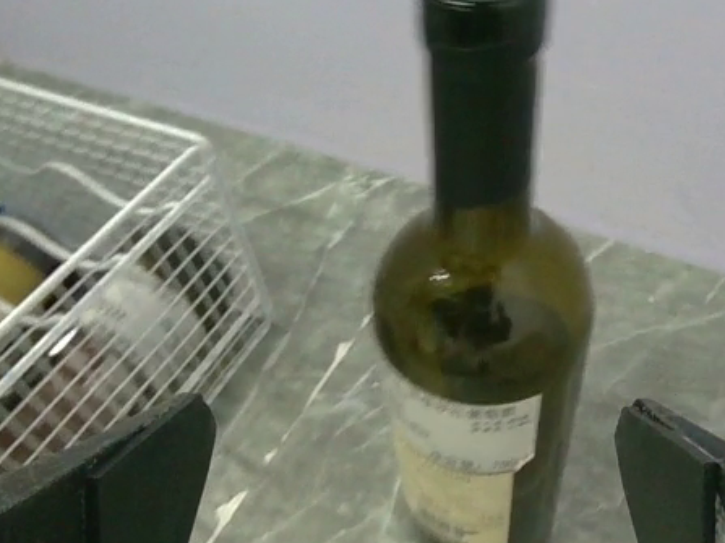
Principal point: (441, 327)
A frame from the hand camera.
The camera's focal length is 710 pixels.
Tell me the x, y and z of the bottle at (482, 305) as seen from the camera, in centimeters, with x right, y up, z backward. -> [1.2, 0.6, -20.7]
